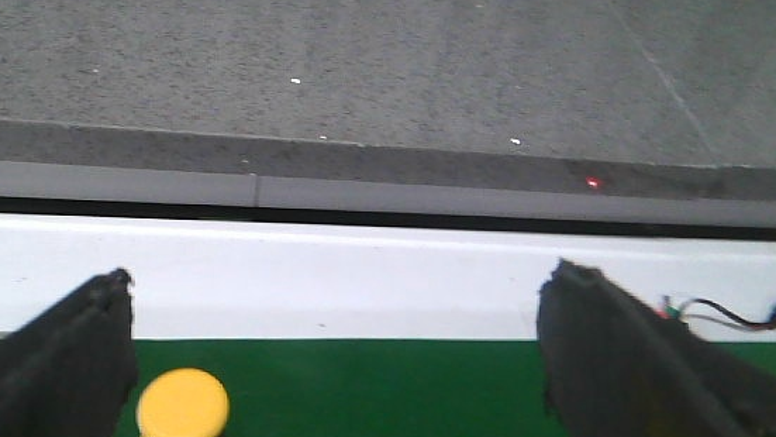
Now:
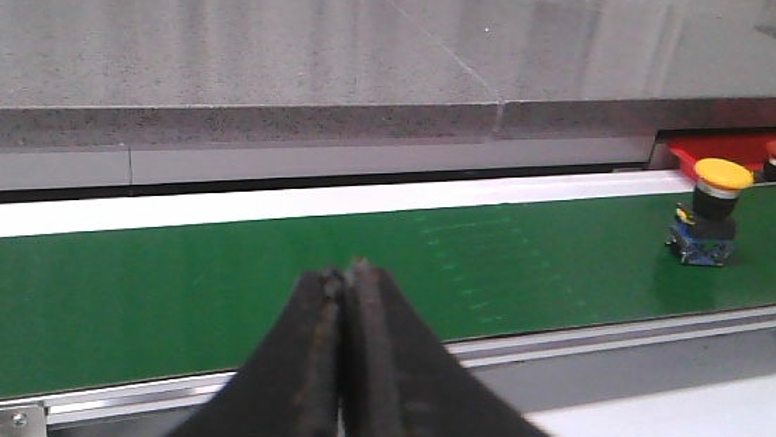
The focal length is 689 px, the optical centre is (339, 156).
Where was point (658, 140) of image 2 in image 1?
out of view
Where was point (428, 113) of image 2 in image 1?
[625, 173]
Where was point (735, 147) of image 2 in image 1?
out of view
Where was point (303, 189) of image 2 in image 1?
[450, 232]
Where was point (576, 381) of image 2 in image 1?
out of view
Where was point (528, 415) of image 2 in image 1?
out of view
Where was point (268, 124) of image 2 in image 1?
[423, 168]
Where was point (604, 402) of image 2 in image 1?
out of view
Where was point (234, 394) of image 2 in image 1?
on the gripper
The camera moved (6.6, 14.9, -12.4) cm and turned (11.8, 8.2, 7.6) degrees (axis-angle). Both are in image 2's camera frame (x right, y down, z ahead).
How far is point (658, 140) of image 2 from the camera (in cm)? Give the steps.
Same point in image 1: out of view, so can't triangulate
Estimated depth ≈ 81.7 cm
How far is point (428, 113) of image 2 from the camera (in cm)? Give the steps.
Same point in image 1: (625, 173)
Lens distortion: small
Corrected for the turn = (625, 173) rotated by (-11.8, -8.2, -7.6) degrees = (529, 282)
Shift in y = 282 - 113 = 169 px
Pixels from centre = 282 - 156 = 126 px
Depth = (focal length * move down - pixels from centre * move ahead) / shift = (689 * 14.9 - 126 * (-12.4)) / 169 = (10266.1 - (-1562.4)) / 169 = 11828.5 / 169 = 70.0 cm
